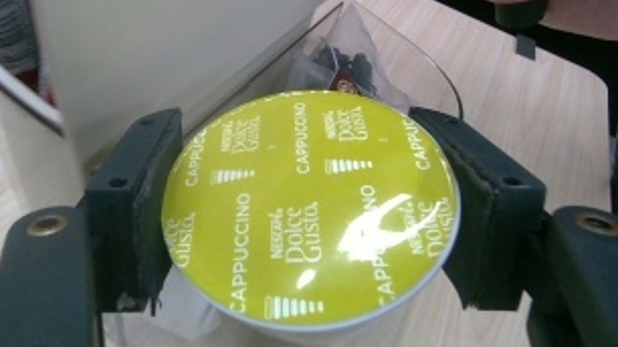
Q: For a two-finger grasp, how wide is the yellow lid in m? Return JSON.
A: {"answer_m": 0.050}
